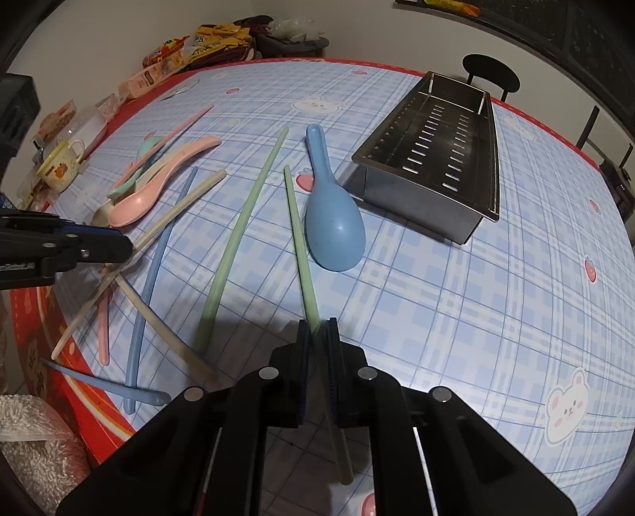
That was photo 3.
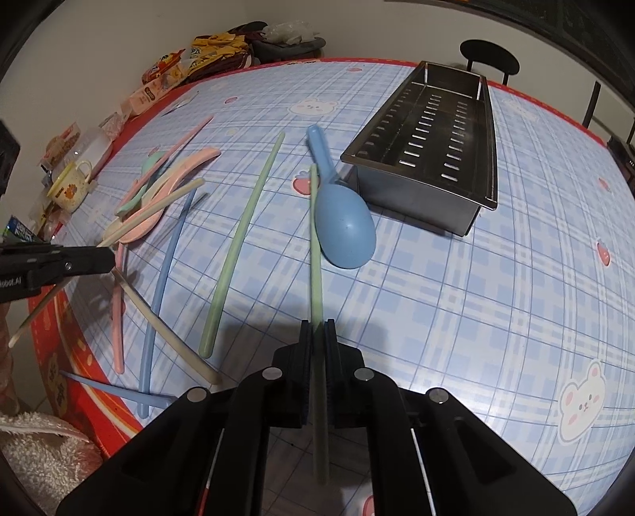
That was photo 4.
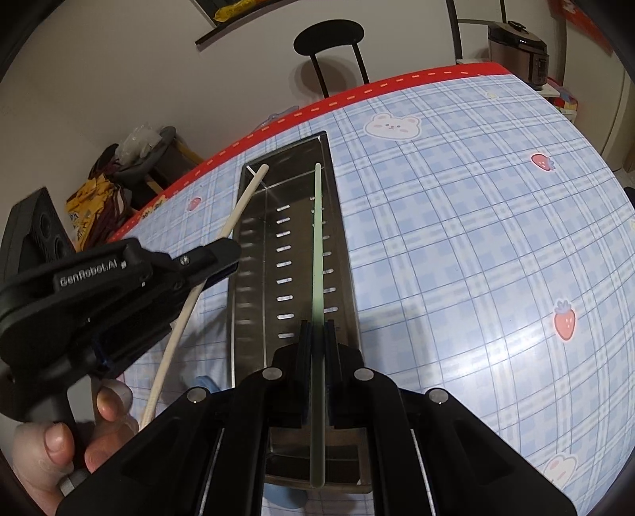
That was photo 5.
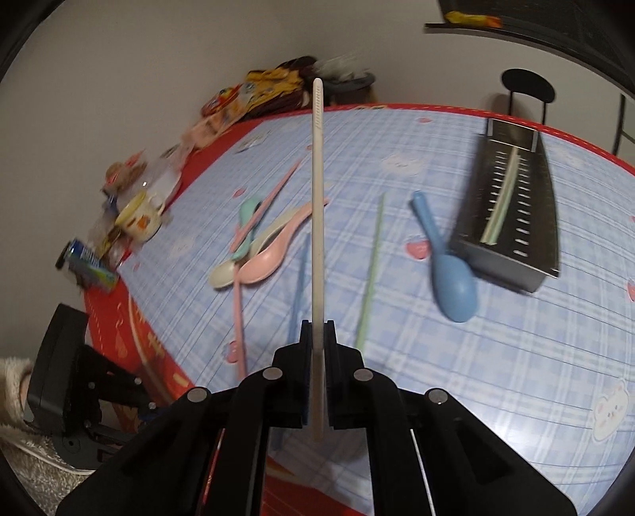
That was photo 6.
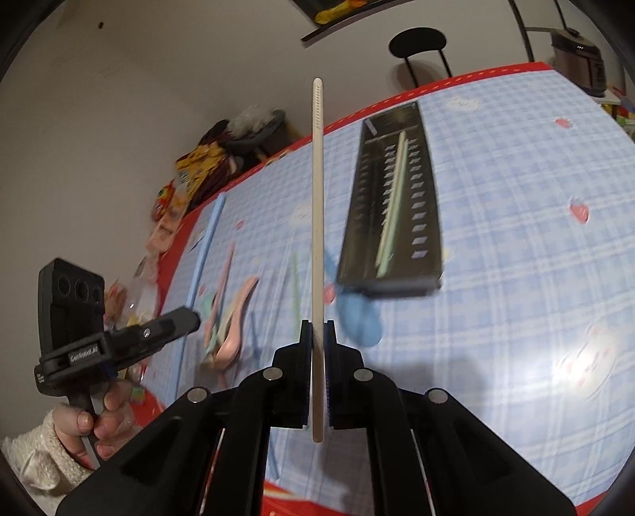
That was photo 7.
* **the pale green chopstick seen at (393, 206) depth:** 27.2cm
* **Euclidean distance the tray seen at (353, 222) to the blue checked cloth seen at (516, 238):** 16.7cm
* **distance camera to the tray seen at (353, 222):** 24.8cm
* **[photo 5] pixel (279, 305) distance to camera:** 20.3cm
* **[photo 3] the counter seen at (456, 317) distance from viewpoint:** 12.7cm
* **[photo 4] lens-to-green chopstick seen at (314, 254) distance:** 15.6cm
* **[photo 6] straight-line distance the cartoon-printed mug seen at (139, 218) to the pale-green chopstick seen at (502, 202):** 62.2cm
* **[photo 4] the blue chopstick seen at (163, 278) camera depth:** 17.0cm
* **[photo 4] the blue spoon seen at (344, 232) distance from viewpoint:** 14.4cm
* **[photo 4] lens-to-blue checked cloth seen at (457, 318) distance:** 12.0cm
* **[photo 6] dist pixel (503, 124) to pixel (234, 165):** 54.7cm
